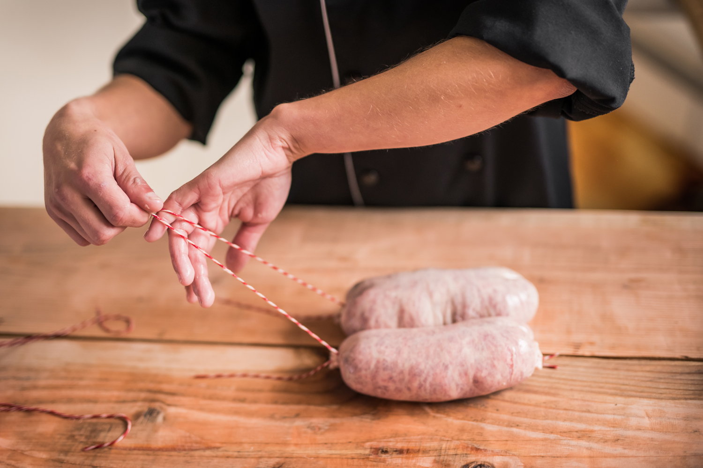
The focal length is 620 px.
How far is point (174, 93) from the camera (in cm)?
59.5
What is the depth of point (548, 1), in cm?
37.4
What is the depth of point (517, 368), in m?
0.446
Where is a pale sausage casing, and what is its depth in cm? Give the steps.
Location: (439, 359)
Edge pixels: (340, 368), (539, 352)
Apparent size = sqrt((539 - 340)^2 + (368 - 352)^2) = 200 px
Physical size ≈ 14.5 cm
Distance = focal length * physical size / apparent size = 620 * 14.5 / 200 = 45.0 cm
